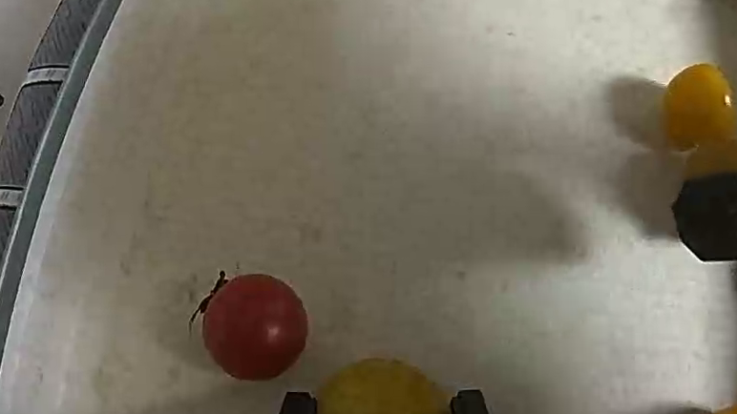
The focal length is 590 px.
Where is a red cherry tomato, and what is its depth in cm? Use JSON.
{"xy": [254, 314], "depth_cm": 11.4}
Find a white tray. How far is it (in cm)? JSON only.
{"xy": [376, 81], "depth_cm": 15.0}
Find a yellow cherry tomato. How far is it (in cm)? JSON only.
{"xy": [700, 98], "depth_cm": 13.0}
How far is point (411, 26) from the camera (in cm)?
15.5
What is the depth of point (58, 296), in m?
0.126
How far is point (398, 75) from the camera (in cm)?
15.1
